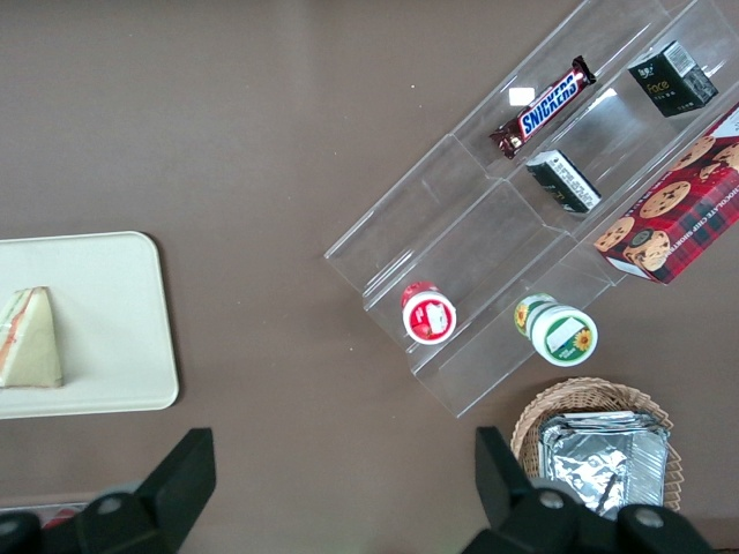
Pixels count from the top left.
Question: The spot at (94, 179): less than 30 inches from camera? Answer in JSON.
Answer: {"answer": true}

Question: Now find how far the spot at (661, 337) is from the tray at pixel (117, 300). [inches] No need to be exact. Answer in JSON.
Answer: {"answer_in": 29}

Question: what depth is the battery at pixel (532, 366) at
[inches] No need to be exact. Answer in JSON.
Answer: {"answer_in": null}

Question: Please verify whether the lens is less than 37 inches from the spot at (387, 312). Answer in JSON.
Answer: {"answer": true}

